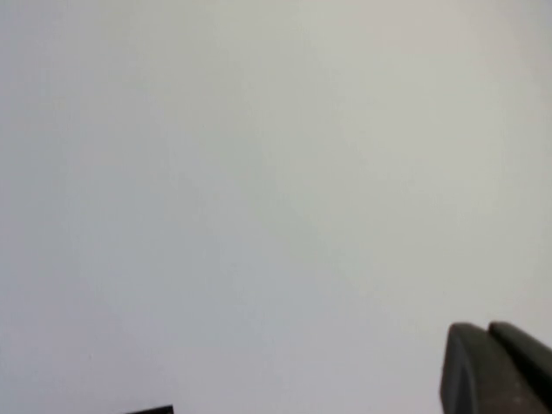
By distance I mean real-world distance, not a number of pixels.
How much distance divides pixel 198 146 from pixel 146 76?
0.09 m

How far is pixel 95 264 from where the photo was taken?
52.6 cm

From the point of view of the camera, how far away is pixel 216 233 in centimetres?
54.6

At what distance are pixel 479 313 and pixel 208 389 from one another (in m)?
0.30

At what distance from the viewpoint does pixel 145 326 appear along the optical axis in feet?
1.73

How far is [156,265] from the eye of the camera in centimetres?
53.4

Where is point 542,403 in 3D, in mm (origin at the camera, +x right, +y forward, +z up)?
(42, 83, -31)

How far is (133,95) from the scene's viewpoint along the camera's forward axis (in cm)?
54.7

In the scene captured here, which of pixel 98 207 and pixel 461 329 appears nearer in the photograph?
pixel 461 329

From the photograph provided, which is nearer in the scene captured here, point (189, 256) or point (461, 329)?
point (461, 329)

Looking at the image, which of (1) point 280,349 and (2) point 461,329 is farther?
(1) point 280,349

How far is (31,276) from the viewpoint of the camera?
0.52 metres

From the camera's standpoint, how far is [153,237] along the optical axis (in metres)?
0.54

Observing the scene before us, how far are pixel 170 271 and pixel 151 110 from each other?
0.17 metres

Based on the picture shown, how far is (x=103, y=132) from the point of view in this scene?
539mm

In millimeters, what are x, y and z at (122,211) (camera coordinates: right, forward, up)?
(-155, 535, -4)

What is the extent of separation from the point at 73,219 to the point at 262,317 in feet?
0.70

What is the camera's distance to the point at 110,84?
0.55 m

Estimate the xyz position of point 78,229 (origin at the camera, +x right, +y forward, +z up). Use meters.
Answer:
(-0.196, 0.527, -0.023)

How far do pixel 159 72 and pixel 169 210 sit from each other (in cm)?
14.3

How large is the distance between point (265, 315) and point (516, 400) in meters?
0.47
